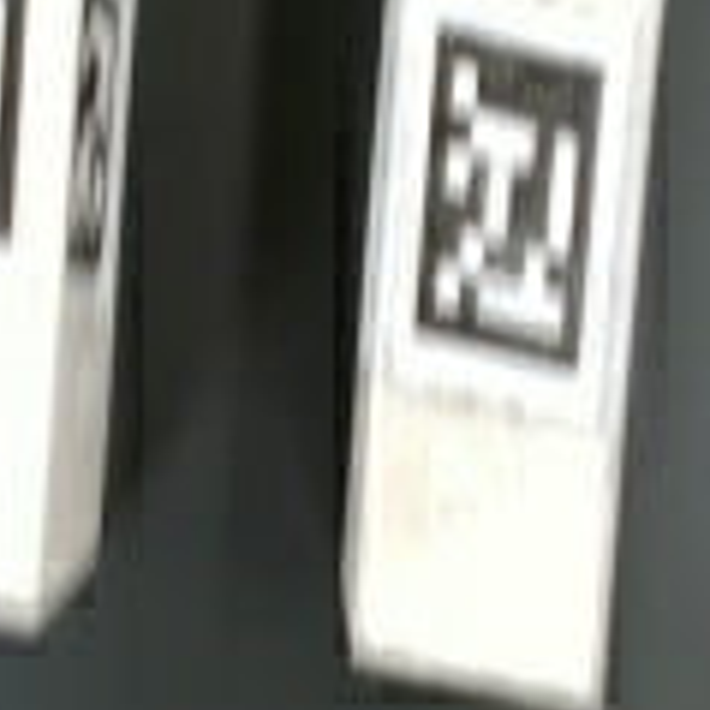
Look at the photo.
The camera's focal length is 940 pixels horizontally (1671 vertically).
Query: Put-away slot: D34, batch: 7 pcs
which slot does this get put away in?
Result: D34
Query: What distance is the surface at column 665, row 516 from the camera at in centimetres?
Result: 14.0
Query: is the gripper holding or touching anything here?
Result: I can't make out a gripper in this view, so I can't tell if anything is held.
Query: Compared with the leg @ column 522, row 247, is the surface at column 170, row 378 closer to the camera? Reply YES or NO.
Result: NO
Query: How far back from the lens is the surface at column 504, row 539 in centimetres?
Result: 10.7
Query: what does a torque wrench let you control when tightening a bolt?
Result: The tightening torque
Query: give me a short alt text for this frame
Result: Blurry white tagged bars on dark grey
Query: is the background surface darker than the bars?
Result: Yes, the background is dark grey and the bars are white.
